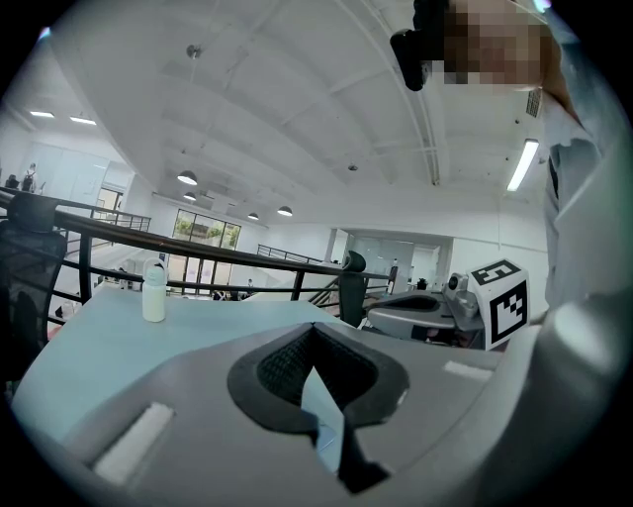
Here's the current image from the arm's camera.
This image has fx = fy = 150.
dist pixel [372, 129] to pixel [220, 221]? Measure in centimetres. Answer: roughly 656.2 centimetres
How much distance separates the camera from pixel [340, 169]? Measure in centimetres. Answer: roughly 401.2 centimetres
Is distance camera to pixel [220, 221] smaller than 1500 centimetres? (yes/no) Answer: yes
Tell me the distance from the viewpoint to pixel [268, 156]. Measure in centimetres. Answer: roughly 391.4 centimetres
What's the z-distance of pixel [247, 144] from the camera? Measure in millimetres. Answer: roughly 3398 millimetres
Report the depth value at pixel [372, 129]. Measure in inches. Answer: roughly 92.4 inches
